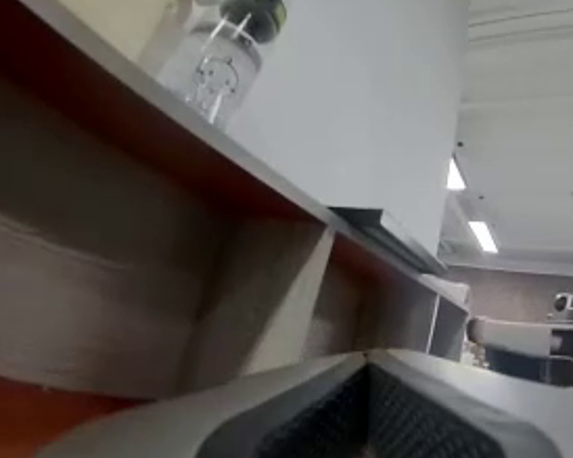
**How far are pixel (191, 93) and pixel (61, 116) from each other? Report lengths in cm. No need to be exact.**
Around 11 centimetres

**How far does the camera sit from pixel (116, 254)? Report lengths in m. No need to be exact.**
Around 0.26 metres

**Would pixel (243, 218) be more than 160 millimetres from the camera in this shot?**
Yes

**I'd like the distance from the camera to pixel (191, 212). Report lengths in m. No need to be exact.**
Around 0.30 metres

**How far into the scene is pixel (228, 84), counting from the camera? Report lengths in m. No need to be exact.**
Around 0.22 metres

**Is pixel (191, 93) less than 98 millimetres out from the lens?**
No

